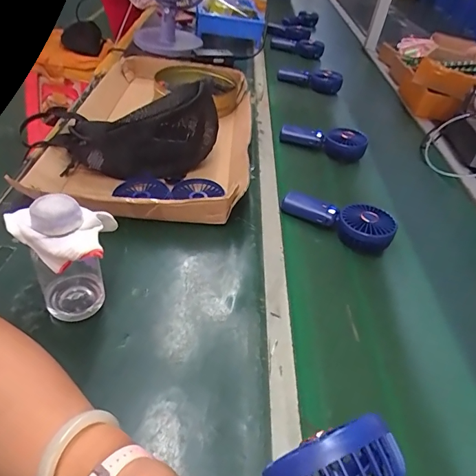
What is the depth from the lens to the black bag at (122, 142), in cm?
66.2
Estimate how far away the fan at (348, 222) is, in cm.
66.4
